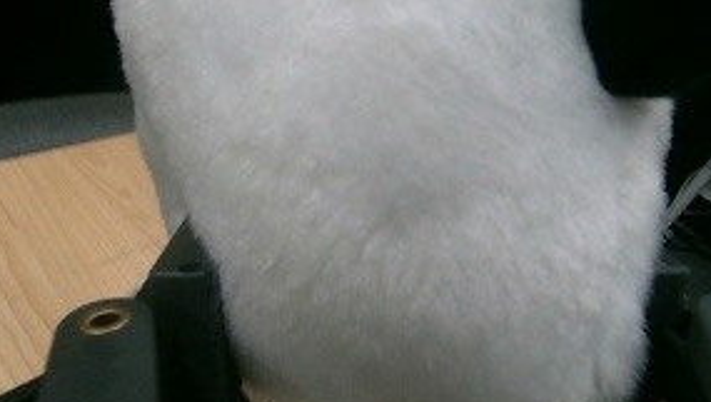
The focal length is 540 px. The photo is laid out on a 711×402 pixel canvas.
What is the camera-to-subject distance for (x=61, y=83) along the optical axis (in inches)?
52.36

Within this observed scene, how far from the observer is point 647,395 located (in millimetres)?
77

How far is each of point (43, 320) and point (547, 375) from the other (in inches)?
15.81

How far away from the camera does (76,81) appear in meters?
1.345

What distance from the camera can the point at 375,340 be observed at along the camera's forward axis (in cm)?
6.7

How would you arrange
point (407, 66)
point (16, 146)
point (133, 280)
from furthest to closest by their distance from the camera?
point (16, 146)
point (133, 280)
point (407, 66)

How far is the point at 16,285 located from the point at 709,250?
7.351ft

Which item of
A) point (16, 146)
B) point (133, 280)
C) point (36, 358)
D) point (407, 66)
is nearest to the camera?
point (407, 66)

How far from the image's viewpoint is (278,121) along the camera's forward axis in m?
0.065

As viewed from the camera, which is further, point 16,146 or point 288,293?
point 16,146

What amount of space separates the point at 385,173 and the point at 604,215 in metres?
0.027

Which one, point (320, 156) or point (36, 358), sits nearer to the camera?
point (320, 156)

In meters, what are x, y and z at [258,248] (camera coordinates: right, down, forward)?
(-0.012, 0.006, 0.069)

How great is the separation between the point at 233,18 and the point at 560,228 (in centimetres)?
4.7

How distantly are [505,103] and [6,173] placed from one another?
0.522 metres

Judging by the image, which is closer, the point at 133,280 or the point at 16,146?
the point at 133,280

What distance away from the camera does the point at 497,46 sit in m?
0.061

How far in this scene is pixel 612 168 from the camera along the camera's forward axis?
0.065 metres

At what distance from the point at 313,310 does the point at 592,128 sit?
40 millimetres

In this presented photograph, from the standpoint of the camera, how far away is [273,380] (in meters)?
0.074

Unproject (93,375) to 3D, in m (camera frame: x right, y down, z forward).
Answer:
(-0.029, 0.019, 0.059)

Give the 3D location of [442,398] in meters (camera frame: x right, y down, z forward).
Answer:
(0.011, 0.024, 0.068)

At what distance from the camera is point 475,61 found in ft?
0.199
